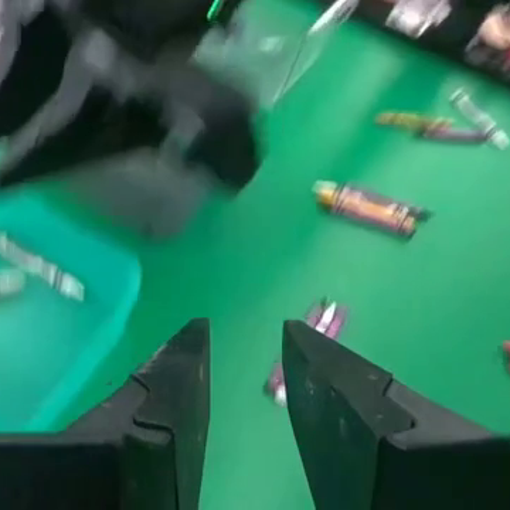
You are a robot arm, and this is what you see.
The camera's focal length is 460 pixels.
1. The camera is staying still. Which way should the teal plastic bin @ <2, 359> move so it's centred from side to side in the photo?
Right.
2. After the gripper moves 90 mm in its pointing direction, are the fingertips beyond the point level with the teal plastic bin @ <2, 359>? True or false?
False.
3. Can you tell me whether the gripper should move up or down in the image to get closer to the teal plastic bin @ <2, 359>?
Down.
